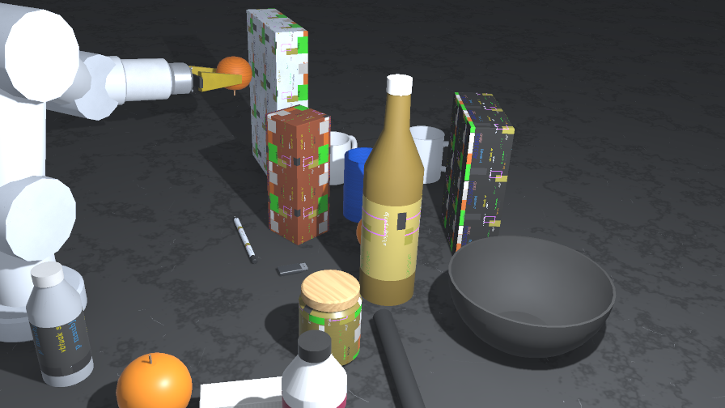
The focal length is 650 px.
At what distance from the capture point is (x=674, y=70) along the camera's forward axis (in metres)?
2.005

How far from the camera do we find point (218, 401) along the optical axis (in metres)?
0.669

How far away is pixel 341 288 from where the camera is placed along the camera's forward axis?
740mm

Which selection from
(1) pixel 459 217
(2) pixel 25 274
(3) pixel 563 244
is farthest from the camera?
(3) pixel 563 244

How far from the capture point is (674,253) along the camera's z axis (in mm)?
1024

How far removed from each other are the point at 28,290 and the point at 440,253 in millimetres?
562

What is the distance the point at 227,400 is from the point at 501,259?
1.352 ft

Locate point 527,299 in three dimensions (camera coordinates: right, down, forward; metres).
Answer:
(0.221, 0.129, 0.878)

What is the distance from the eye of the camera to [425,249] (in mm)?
1007

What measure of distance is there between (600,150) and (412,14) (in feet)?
4.646

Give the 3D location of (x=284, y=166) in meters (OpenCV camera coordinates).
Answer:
(-0.115, -0.055, 0.964)

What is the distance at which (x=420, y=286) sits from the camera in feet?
3.014

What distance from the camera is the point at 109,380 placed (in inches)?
28.76

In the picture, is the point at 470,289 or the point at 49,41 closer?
the point at 49,41

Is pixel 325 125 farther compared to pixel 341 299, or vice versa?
pixel 325 125

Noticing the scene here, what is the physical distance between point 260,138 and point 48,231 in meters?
0.522

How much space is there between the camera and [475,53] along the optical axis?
211.1cm

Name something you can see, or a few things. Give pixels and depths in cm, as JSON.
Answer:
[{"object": "bowl", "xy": [529, 295], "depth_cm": 88.0}, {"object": "bottle", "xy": [392, 204], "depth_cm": 80.4}]
